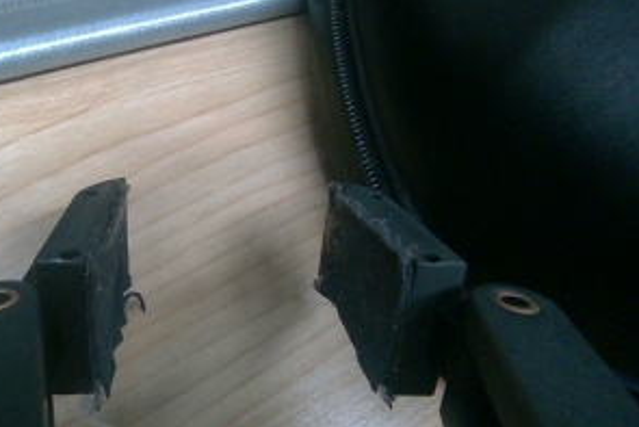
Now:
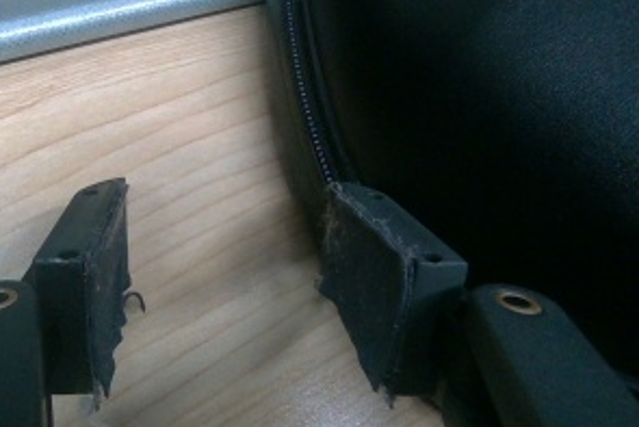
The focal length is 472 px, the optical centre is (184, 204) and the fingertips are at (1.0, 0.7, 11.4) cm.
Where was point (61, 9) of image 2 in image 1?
[112, 18]
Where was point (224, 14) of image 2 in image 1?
[268, 23]
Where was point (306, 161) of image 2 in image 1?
[354, 170]
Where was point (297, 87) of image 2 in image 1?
[343, 96]
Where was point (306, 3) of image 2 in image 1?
[355, 14]
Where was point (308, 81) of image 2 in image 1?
[358, 91]
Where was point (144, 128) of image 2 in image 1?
[192, 136]
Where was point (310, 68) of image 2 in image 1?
[360, 78]
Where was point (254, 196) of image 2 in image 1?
[301, 204]
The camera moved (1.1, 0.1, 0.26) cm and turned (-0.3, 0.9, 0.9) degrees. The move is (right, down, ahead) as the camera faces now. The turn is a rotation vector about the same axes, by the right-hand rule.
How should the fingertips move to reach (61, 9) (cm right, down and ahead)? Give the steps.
Match in image 1: (112, 18)
Lens distortion: small
Corrected for the turn = (112, 18) rotated by (0.3, -0.9, -0.9) degrees = (101, 16)
Shift in x = 101 - 61 = 40 px
Pixels from centre = 101 - 184 = -83 px
Depth = (focal length * move right - pixels from centre * move ahead) / shift = (472 * 1.1 - (-83) * 0.26) / 40 = (519.2 - (-21.58)) / 40 = 540.78 / 40 = 13.5 cm
Right of the camera = (x - centre x) * depth / focal length = (61 - 184) * 13.5 / 472 = -3.5 cm
Down from the camera = (y - centre y) * depth / focal length = (9 - 204) * 13.5 / 472 = -5.6 cm
From the fingertips = (right, down, depth) - fingertips = (-3.5, -5.6, 13.5) - (1.0, 0.7, 11.4) = (-4.5, -6.3, 2.1) cm
Between the fingers? no
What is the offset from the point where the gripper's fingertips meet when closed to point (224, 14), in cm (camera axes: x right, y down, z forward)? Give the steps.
Match in image 1: (268, 23)
Lens distortion: small
Corrected for the turn = (268, 23) rotated by (0.3, -0.9, -0.9) degrees = (258, 19)
Shift in x = 258 - 224 = 34 px
Pixels from centre = 258 - 184 = 74 px
Depth = (focal length * move right - pixels from centre * move ahead) / shift = (472 * 1.1 - 74 * 0.26) / 34 = (519.2 - 19.24) / 34 = 499.96 / 34 = 14.7 cm
Right of the camera = (x - centre x) * depth / focal length = (224 - 184) * 14.7 / 472 = 1.2 cm
Down from the camera = (y - centre y) * depth / focal length = (14 - 204) * 14.7 / 472 = -5.9 cm
From the fingertips = (right, down, depth) - fingertips = (1.2, -5.9, 14.7) - (1.0, 0.7, 11.4) = (0.2, -6.6, 3.3) cm
Between the fingers? no
